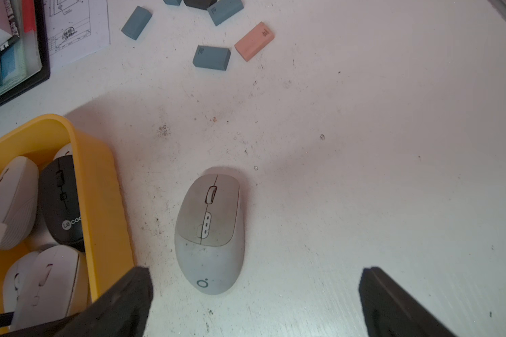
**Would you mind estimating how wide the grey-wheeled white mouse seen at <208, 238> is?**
Approximately 6.5 cm

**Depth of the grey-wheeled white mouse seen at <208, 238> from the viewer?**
Approximately 20.8 cm

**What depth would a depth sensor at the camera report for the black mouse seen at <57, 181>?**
Approximately 24.4 cm

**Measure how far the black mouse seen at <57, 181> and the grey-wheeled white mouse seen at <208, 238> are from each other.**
Approximately 18.0 cm

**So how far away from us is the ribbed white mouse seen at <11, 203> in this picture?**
Approximately 25.0 cm

